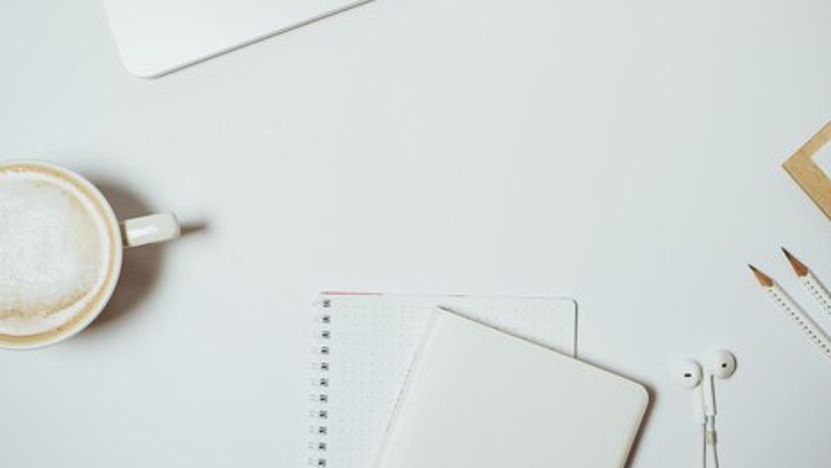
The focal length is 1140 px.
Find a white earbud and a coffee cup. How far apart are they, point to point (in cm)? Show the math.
White earbud: at (715, 372), depth ≈ 63.3 cm
Coffee cup: at (31, 252), depth ≈ 58.5 cm
Offset across the image ≈ 36.9 cm
Depth offset = 63.3 - 58.5 = 4.8 cm
Total distance = √(offset across the image² + depth offset²) = √(36.9² + 4.8²) = 37.2 cm
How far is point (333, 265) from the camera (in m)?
0.630
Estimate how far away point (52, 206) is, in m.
0.583
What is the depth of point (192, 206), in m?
0.626
